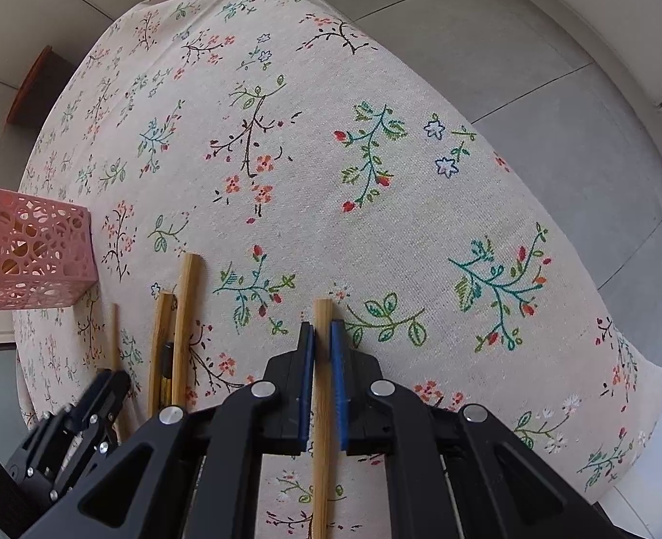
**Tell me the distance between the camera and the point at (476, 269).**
0.110m

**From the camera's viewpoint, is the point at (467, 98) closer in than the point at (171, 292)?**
no

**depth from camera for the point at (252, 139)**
0.141m

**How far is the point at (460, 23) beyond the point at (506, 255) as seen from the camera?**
0.245m

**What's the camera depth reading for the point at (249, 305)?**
0.137m

